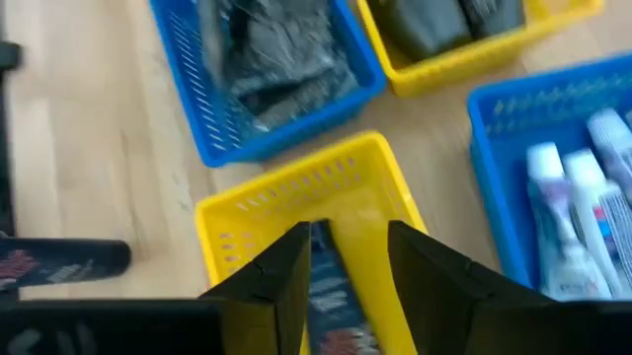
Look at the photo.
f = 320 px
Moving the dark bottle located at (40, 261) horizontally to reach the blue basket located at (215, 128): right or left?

right

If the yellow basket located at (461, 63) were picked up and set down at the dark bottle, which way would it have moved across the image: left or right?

left

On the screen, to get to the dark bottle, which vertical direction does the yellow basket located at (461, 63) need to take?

down

